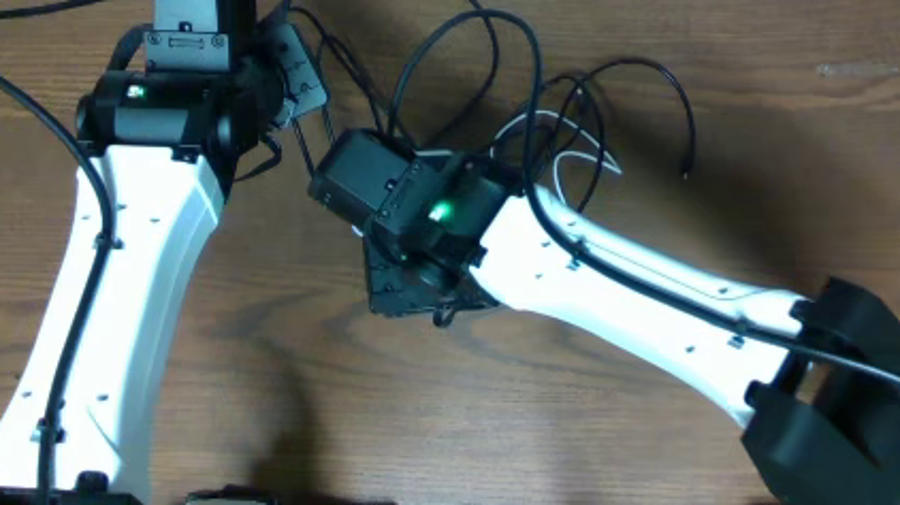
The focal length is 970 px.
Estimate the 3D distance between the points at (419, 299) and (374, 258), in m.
0.045
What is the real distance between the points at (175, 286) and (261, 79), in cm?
18.7
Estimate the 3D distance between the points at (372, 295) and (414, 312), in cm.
3.5
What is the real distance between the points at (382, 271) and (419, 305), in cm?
3.7
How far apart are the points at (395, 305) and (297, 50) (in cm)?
20.0
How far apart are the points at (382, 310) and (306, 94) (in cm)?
16.7
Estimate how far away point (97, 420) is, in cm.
42.5
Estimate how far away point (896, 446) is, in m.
0.473
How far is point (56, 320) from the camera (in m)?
0.453
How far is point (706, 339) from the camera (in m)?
0.471
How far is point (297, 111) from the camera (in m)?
0.703
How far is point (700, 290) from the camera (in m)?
0.485
